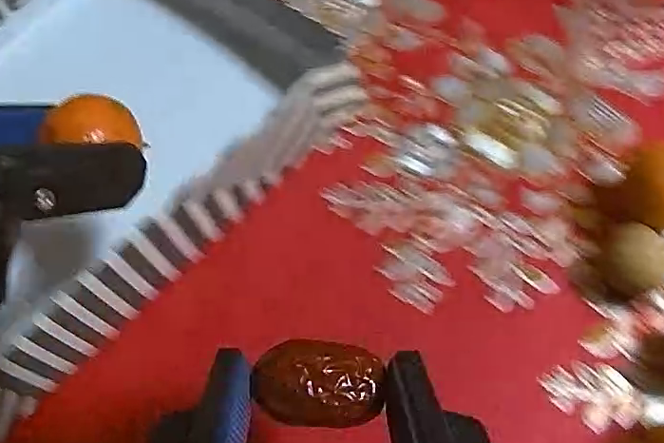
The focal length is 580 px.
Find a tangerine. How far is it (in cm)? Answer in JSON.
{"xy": [89, 119], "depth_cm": 15.4}
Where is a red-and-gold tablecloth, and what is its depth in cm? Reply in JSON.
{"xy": [512, 55], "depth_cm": 24.1}
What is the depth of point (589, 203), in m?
0.199
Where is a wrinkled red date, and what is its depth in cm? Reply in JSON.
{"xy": [319, 383], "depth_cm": 11.7}
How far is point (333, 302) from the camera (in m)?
0.201
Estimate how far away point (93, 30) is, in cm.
30.8
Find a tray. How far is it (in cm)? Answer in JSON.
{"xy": [170, 55], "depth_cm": 28.0}
